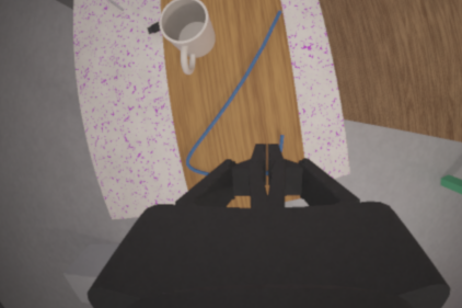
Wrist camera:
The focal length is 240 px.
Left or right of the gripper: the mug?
Left.
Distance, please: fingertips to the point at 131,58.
35.6cm.
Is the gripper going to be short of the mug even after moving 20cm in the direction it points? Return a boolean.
True
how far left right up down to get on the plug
20.4cm to the left / 13.6cm up.
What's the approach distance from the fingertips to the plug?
24.5cm.
